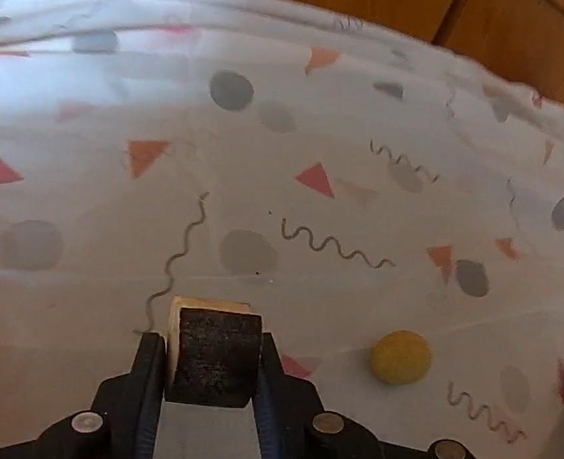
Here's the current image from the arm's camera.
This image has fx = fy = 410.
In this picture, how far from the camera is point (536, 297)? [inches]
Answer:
10.3 inches, roughly.
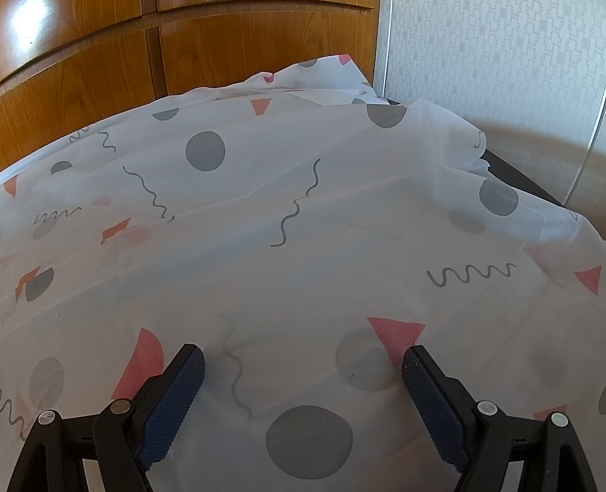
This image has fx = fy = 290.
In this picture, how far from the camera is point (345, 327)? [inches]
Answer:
4.9 inches, roughly.
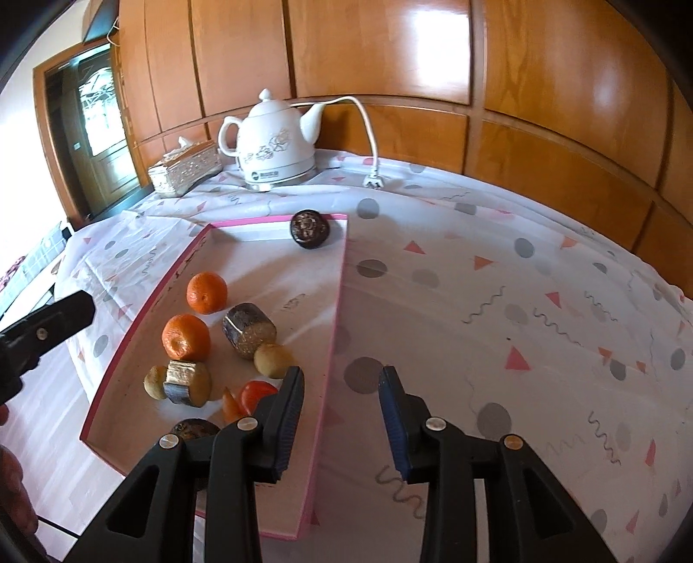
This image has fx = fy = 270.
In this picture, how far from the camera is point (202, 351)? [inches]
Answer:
7.3 inches, roughly.
